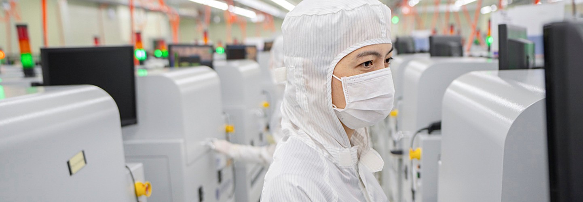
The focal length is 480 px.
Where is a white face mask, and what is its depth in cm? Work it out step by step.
Location: (366, 98)
Endpoints: (344, 124), (390, 68)
Size in the image = sqrt((390 - 344)**2 + (124 - 68)**2) = 72 px
True size ~ 14.0 cm
Distance from the camera = focal length * true size / size in the image = 480 * 14.0 / 72 = 93.3 cm
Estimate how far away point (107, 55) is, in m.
1.357
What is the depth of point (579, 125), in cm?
56.6
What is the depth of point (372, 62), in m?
0.935
